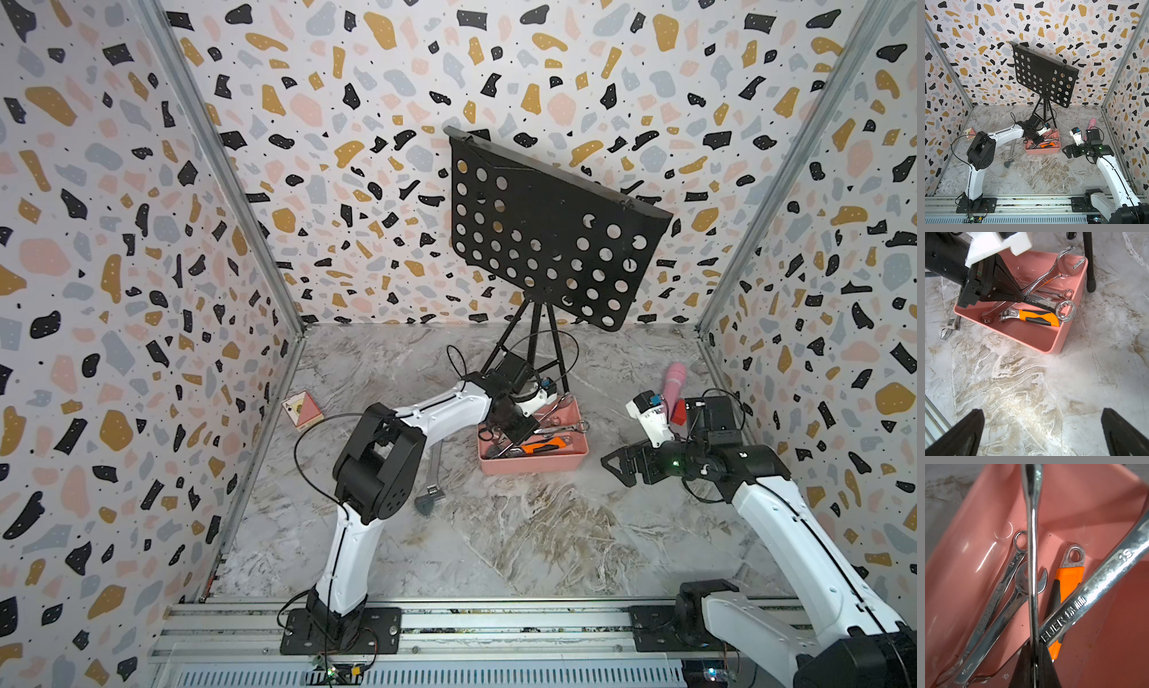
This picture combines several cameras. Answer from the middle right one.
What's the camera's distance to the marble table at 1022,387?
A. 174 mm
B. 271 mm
B. 271 mm

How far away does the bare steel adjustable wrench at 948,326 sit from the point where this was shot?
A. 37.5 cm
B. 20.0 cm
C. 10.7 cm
A. 37.5 cm

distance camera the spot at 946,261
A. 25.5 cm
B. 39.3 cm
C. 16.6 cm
C. 16.6 cm

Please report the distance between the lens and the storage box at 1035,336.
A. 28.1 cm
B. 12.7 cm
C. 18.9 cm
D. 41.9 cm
A. 28.1 cm

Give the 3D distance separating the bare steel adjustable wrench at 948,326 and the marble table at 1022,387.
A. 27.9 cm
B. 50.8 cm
A. 27.9 cm

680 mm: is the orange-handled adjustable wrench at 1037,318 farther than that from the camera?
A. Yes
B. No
B. No

